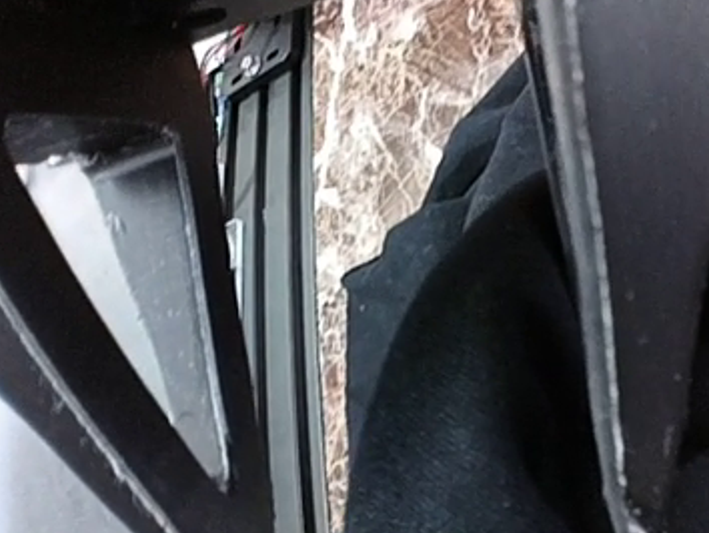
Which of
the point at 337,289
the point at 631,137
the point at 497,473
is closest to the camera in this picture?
the point at 631,137

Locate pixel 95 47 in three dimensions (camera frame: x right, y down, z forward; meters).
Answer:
(-0.031, -0.026, 0.075)

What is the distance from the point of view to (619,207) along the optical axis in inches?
1.64

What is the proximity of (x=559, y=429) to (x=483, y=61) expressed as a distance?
0.923ft

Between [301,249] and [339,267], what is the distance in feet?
0.10

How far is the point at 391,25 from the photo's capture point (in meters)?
0.38

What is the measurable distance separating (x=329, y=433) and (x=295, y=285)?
0.08 metres

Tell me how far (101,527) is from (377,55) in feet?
1.18

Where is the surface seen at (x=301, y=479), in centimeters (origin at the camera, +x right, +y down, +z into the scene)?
(-2.8, 10.4, 32.5)

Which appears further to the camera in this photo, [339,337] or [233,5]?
[339,337]

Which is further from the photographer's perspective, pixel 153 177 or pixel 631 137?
pixel 153 177

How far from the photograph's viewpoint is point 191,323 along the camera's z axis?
84mm

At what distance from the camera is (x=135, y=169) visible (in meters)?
0.09

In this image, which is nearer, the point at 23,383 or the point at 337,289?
the point at 23,383

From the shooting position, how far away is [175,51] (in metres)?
0.10

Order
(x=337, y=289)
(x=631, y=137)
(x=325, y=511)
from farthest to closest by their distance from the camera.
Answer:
(x=337, y=289) > (x=325, y=511) > (x=631, y=137)

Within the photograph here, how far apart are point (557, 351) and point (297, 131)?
13.58 inches

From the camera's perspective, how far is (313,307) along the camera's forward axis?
35.1 cm

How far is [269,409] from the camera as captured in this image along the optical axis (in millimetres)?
354

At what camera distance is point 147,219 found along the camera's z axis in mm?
90

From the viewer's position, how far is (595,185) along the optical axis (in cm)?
4.1

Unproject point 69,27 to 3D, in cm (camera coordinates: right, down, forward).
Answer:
(-3.3, -2.7, 7.0)

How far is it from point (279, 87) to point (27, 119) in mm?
383
